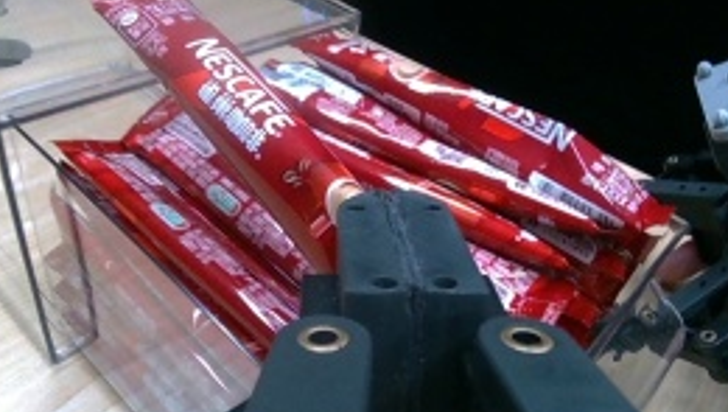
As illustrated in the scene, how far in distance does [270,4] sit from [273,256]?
143 mm

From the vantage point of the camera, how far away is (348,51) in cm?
23.1

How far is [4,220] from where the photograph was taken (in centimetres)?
18.2

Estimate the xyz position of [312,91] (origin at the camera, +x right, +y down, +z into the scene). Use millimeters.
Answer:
(-18, -40, 210)

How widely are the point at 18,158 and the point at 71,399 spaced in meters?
0.10

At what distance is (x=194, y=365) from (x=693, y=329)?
18.5 centimetres

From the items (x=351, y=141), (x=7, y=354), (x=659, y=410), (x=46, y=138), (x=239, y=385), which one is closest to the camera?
(x=239, y=385)

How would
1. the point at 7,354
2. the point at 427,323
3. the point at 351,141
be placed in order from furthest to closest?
the point at 7,354, the point at 351,141, the point at 427,323

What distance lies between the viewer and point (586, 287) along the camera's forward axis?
0.18m

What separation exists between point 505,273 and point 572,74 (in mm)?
833

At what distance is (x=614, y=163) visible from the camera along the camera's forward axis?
19.3cm

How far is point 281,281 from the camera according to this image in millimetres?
156

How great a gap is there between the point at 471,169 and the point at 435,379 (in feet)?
0.38

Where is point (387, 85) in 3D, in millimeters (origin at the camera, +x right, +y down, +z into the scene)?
(8, -43, 220)

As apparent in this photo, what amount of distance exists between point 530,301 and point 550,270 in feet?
0.04

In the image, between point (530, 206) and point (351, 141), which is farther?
point (351, 141)

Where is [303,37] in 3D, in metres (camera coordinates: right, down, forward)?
(-0.024, -0.066, 0.237)

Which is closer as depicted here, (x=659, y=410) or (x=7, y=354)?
(x=7, y=354)

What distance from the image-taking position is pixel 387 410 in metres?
0.08

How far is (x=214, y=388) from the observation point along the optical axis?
158 millimetres

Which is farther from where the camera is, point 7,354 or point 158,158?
point 7,354

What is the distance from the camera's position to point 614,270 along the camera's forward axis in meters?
0.18

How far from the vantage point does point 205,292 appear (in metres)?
0.15
